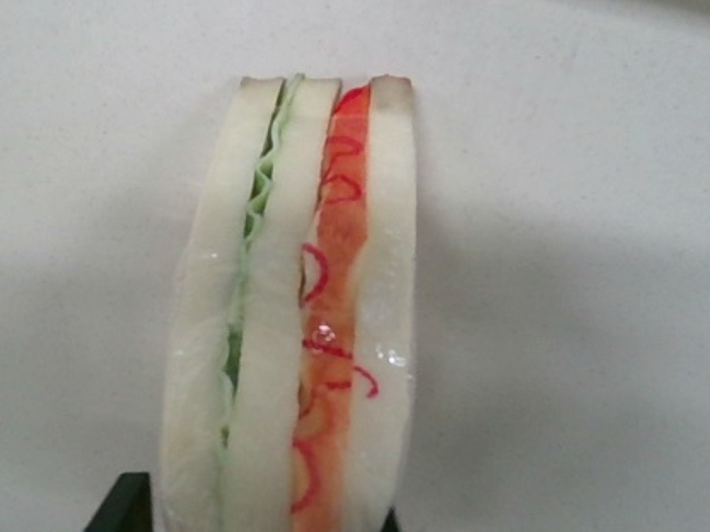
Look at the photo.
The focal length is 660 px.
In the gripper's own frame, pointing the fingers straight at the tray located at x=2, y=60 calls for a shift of 7.3 centimeters to the left and 11.2 centimeters up.
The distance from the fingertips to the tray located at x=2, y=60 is 14.0 centimeters.
